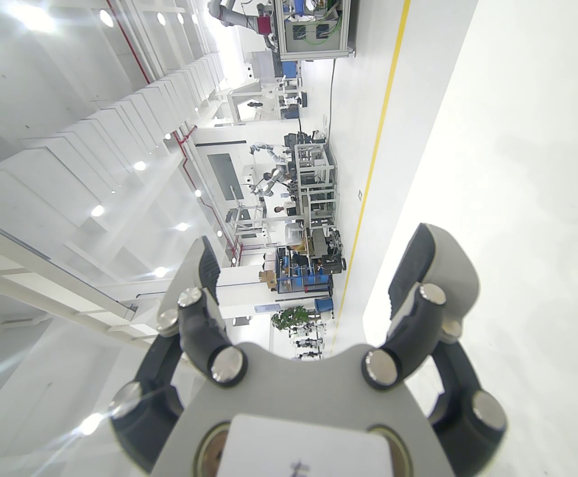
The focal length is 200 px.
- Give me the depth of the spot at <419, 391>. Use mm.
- about 419 mm
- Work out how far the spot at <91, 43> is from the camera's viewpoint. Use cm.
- about 378.0 cm
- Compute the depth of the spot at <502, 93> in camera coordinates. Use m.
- about 0.210 m
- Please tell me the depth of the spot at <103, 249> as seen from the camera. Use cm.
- about 382.8 cm
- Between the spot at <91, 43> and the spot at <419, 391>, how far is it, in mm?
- about 6641 mm
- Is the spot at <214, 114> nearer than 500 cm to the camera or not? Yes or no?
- no
